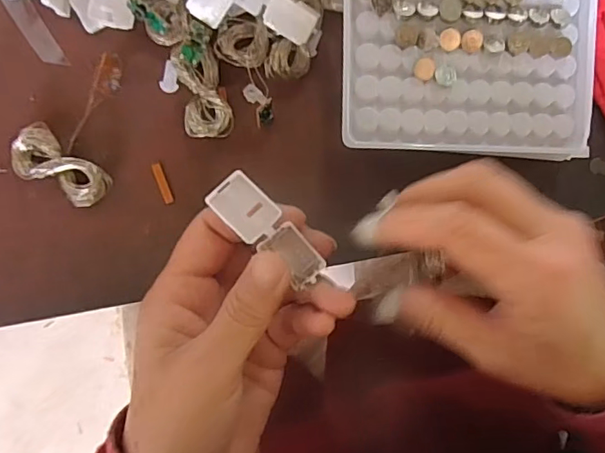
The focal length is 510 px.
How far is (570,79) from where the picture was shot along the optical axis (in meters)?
0.248

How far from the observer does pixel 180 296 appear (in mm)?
230

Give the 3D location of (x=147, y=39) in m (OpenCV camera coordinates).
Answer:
(-0.080, -0.101, 0.291)

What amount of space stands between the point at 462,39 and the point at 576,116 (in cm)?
7.5

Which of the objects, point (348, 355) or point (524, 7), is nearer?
point (524, 7)

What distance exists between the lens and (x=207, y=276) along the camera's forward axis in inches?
9.37

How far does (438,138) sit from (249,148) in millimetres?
105

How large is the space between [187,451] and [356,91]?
17.9 centimetres

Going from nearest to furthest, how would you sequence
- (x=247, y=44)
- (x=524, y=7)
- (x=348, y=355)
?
(x=524, y=7), (x=247, y=44), (x=348, y=355)

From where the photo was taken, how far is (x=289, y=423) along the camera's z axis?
39.1cm

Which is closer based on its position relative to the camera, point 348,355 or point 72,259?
point 72,259

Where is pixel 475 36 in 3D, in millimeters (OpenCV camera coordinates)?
(89, -97, 245)

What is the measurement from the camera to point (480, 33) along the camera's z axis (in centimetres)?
24.4

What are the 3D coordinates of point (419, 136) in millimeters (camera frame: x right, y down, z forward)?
(62, -47, 256)

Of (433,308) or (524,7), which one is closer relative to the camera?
(433,308)

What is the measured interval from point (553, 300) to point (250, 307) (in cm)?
12.1

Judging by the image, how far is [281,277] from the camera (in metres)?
0.213

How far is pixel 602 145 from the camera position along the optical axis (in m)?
0.277

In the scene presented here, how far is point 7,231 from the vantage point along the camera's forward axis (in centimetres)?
29.8

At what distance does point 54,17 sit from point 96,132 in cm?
6.4

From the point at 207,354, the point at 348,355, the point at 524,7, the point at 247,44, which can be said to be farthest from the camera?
the point at 348,355

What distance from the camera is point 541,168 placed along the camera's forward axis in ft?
0.923

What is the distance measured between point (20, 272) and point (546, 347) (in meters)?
0.266
